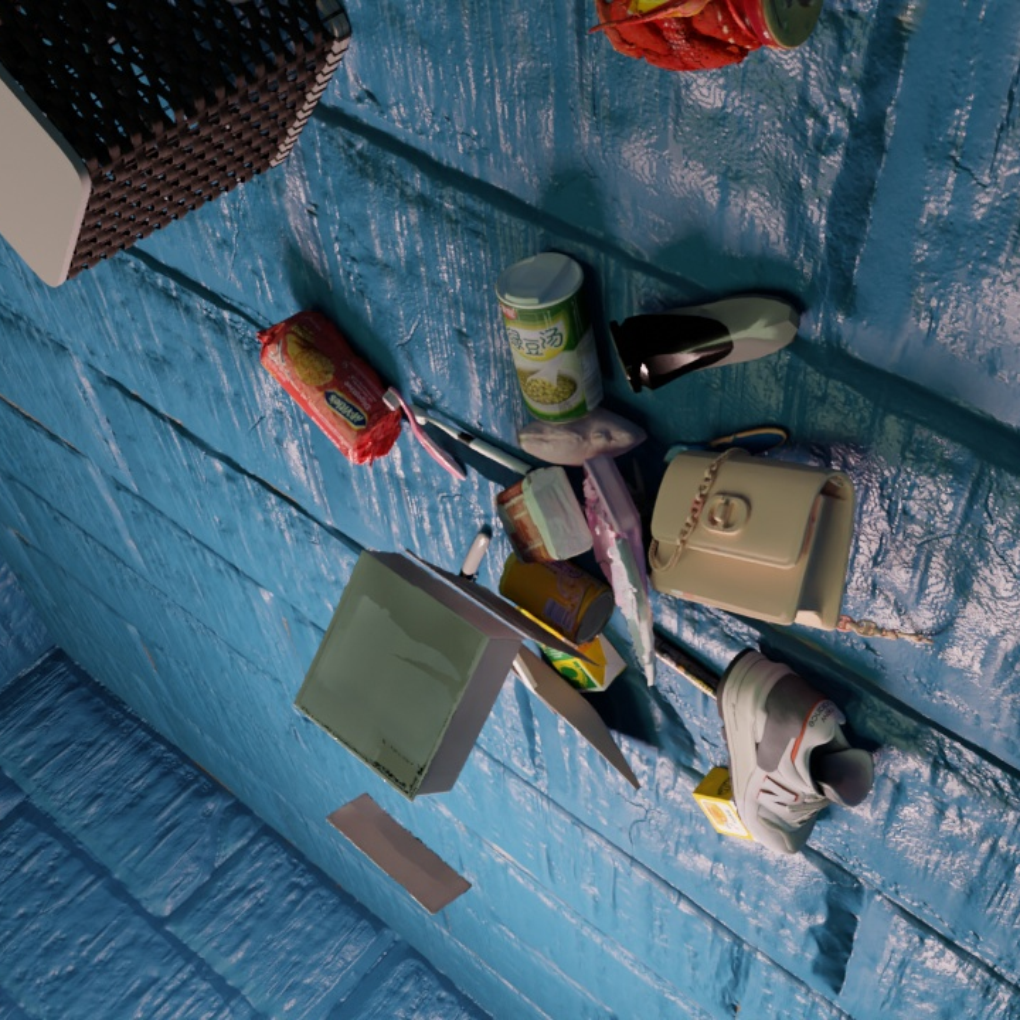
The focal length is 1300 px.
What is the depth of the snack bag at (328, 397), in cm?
132.1
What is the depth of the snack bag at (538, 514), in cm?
116.2
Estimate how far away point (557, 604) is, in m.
1.26
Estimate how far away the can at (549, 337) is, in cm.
101.6
